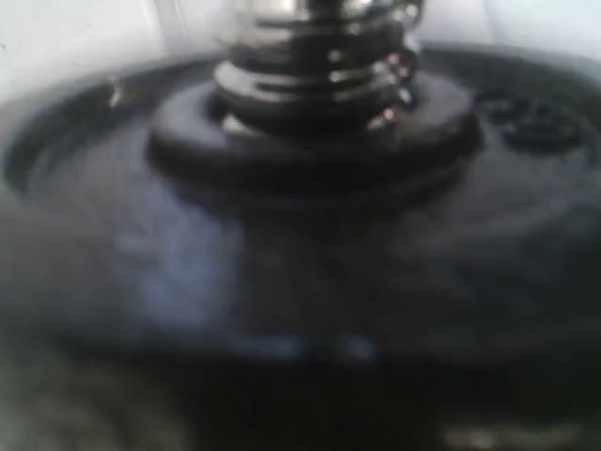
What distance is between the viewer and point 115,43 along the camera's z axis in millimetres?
256

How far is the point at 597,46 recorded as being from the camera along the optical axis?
0.980ft

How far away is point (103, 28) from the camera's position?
10.07 inches

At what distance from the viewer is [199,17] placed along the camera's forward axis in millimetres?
263

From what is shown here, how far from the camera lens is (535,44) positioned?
0.294 m

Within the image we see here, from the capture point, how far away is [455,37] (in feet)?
0.947

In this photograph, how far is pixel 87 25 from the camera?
0.836 ft

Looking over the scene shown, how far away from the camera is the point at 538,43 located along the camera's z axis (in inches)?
11.57
